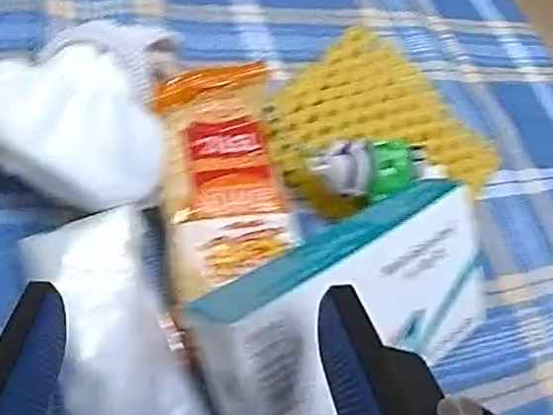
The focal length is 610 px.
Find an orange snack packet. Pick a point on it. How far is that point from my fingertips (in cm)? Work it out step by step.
Where the fingertips would meet: pixel (198, 300), depth ≈ 13.1 cm
Orange snack packet: pixel (225, 203), depth ≈ 17.5 cm
Ahead = object depth − fingertip depth = 17.5 − 13.1 = 4.4 cm
Right of the fingertips ≈ 0.8 cm
Down from the fingertips ≈ -1.7 cm
Total distance = √(ahead² + right² + down²) = √(4.4² + 0.8² + (-1.7)²) = 4.8 cm
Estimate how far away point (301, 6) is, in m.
0.29
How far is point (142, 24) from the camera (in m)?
0.26
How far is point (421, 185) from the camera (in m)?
0.17
